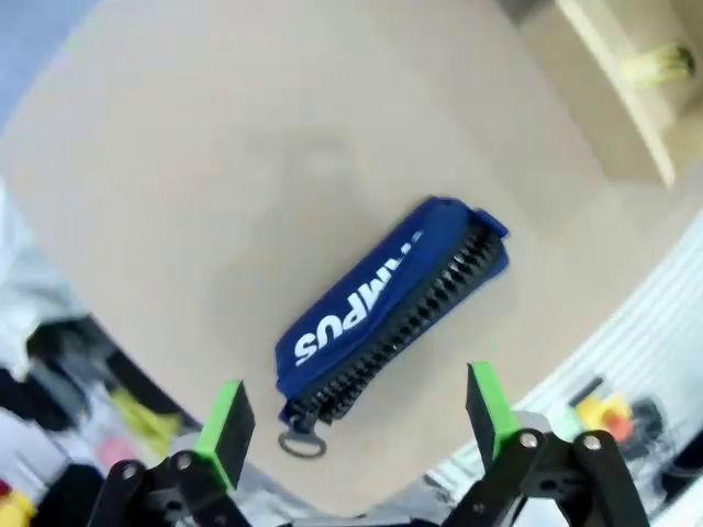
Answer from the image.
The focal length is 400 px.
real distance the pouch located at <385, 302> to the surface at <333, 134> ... 15 cm
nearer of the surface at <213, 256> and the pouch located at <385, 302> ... The pouch located at <385, 302>
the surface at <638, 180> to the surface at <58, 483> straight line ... 176 cm
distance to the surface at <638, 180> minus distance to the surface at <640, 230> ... -6 cm
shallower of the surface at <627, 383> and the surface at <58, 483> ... The surface at <627, 383>
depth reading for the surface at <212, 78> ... 30 cm
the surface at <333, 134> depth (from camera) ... 32 cm
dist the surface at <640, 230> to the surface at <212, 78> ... 46 cm
